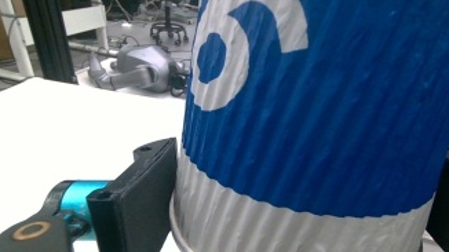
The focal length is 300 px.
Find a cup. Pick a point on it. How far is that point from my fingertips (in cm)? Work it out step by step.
Where the fingertips would meet: at (292, 171), depth ~ 11.4 cm
Cup: at (320, 124), depth ~ 5.3 cm
Ahead = object depth - fingertip depth = 5.3 - 11.4 = -6.1 cm
Right of the fingertips ~ 0.0 cm
Down from the fingertips ~ -1.2 cm
Total distance = sqrt(ahead**2 + right**2 + down**2) = sqrt((-6.1)**2 + 0.0**2 + (-1.2)**2) = 6.2 cm
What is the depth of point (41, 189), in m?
0.32
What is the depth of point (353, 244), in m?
0.06
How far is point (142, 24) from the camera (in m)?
3.31
